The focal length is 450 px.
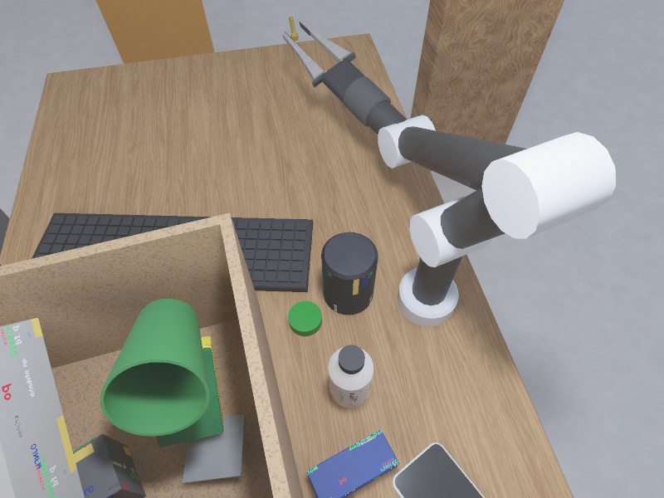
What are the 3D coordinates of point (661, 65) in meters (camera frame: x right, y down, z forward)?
(1.525, -0.846, 2.072)

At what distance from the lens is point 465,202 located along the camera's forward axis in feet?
1.416

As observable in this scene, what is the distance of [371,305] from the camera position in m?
0.659

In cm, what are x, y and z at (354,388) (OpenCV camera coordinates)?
(2.6, 16.0, 51.4)

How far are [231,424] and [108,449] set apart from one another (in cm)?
13.4

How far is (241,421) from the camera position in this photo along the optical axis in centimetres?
54.6

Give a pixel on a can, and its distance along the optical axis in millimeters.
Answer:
(349,272), 563 millimeters

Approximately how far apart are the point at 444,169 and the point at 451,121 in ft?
3.699

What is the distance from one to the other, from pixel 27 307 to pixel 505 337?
1219 millimetres

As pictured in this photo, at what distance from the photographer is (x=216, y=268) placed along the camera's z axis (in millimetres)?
532

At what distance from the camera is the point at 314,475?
511 mm

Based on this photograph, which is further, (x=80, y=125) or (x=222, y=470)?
(x=80, y=125)

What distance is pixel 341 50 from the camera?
75.5 cm

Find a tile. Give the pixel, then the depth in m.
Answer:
(217,453), 0.526 m

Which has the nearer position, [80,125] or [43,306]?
[43,306]

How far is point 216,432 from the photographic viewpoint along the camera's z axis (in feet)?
1.712

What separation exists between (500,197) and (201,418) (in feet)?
1.313

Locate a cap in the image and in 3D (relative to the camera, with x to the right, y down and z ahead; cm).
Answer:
(305,318), at (-3.8, 9.8, 63.1)

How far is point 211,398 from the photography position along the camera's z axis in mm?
509

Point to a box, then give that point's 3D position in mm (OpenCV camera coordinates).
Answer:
(353,467), at (24, 251, 515)
